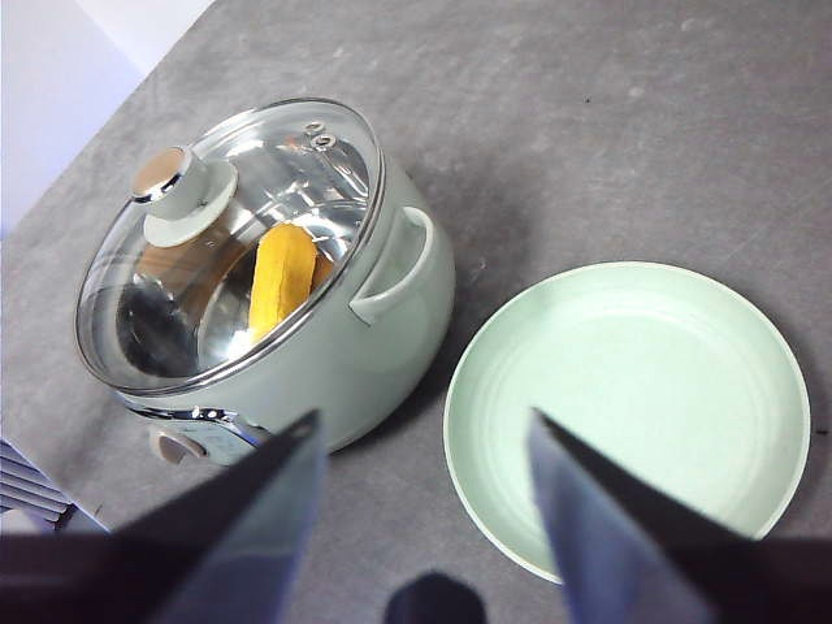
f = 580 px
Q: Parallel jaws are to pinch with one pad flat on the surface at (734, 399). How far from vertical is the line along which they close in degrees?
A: 7
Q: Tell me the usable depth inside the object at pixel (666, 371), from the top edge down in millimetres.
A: 21
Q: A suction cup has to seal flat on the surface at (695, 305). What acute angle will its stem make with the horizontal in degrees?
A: 49
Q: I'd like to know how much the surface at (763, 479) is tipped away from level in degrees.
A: 42
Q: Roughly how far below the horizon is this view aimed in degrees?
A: 48
